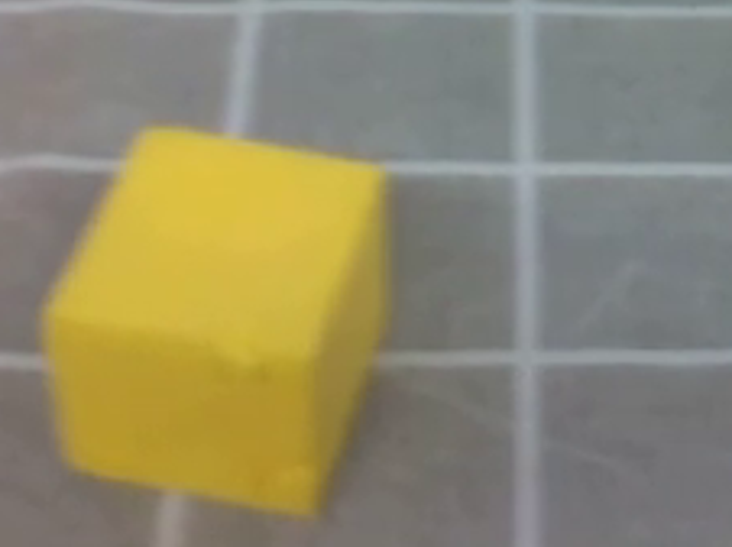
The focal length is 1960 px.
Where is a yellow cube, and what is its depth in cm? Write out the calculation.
Location: (215, 312)
Edge pixels: (181, 489), (248, 142)
Apparent size = sqrt((248 - 181)**2 + (489 - 142)**2) = 353 px
True size ~ 4.7 cm
Distance from the camera = focal length * true size / apparent size = 1960 * 4.7 / 353 = 26.1 cm
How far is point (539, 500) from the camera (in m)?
0.269
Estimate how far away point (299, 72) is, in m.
0.328
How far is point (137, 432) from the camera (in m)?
0.256
